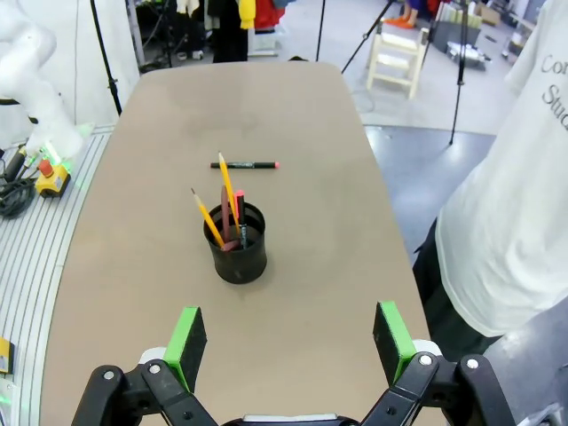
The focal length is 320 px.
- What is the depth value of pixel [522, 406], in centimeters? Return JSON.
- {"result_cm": 107.4}
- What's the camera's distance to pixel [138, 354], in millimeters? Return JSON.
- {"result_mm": 405}
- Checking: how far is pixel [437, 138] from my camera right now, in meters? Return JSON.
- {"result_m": 2.236}
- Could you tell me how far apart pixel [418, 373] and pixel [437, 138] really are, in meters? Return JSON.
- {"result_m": 2.542}
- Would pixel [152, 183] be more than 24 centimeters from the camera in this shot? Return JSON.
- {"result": true}
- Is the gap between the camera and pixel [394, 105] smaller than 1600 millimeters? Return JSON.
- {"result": false}
